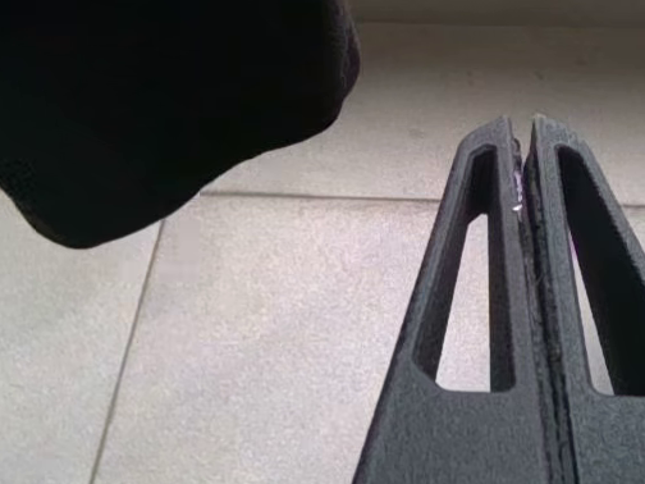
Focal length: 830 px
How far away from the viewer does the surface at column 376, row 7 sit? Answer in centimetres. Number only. 94.3
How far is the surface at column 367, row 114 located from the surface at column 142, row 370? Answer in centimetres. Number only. 34.7
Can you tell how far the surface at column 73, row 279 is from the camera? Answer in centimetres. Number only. 87.5
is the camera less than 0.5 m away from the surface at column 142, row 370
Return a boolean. false
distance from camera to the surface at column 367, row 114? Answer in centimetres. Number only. 90.9
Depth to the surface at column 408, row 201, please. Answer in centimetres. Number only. 85.2
